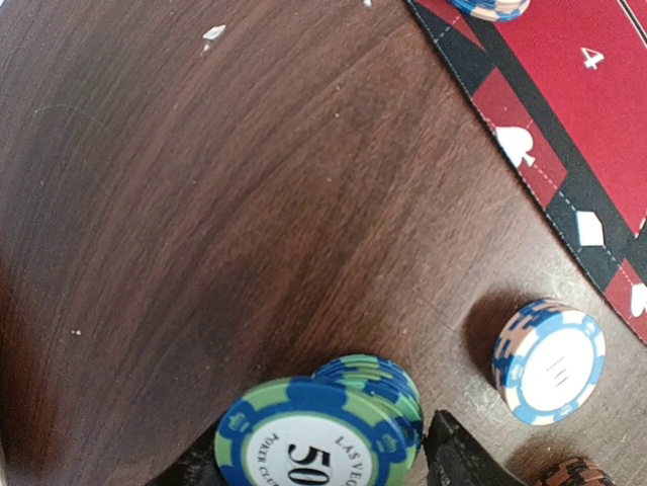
> How much distance separates the camera from pixel (131, 244)?
~10.6 cm
> What's the camera depth reading for pixel (389, 158)?
~10.1 cm
> What is the depth value of pixel (175, 214)?
~10.5 cm
> Quick sanity check: pixel (283, 82) more than 6 cm out from the camera? Return a boolean.
true
> Is pixel (227, 171) out past 30 cm from the camera? Return a boolean.
false
